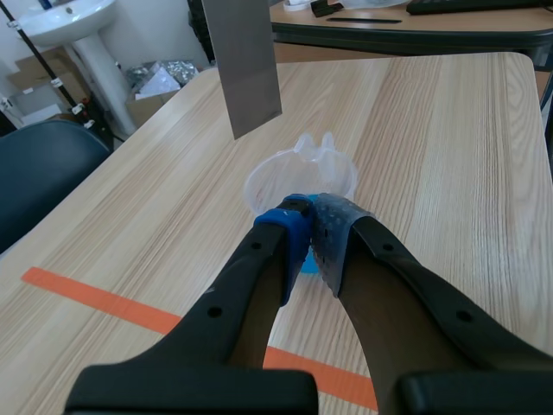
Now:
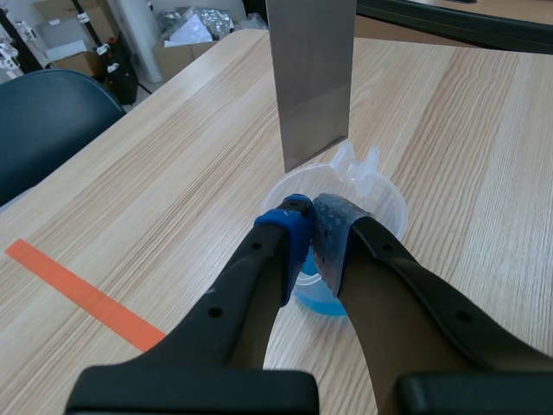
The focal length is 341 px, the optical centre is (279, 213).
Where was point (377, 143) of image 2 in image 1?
[335, 141]
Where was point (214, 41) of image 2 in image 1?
[182, 87]
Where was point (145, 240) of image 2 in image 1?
[147, 248]
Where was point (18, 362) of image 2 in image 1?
[49, 362]
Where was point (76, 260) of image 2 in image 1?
[88, 274]
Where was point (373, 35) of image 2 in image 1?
[323, 58]
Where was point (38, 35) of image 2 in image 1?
[13, 103]
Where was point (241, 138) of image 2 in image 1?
[219, 155]
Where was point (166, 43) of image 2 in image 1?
[137, 96]
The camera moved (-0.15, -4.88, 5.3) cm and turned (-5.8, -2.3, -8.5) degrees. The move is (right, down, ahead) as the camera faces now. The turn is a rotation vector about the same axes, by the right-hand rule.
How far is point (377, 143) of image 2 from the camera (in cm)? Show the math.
In image 1: (335, 141)
Lens distortion: small
With the camera's turn undone = (335, 141) rotated by (5.8, 2.3, 8.5) degrees = (364, 114)
Disparity in y = 114 - 143 = -29 px
Pixels from centre = 114 - 213 = -99 px
Depth = (focal length * move down - pixels from centre * move ahead) / disparity = (341 * (-4.88) - (-99) * 5.3) / (-29) = (-1664.08 - (-524.7)) / (-29) = -1139.38 / (-29) = 39.3 cm
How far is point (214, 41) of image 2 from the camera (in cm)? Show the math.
In image 1: (182, 87)
Lens distortion: small
With the camera's turn undone = (182, 87) rotated by (5.8, 2.3, 8.5) degrees = (215, 35)
Disparity in y = 35 - 41 = -6 px, too small to triangulate
Depth by eye: about 202.1 cm
